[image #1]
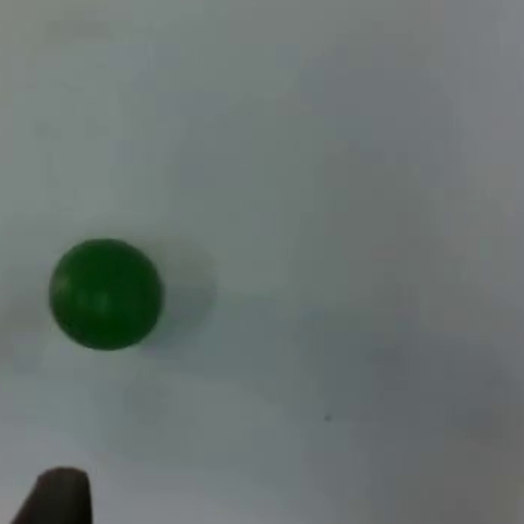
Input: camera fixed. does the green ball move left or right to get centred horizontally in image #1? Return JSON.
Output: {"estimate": "right"}
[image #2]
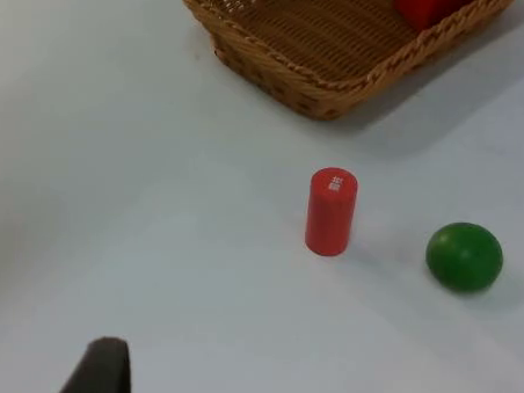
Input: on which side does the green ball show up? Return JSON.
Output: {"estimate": "right"}
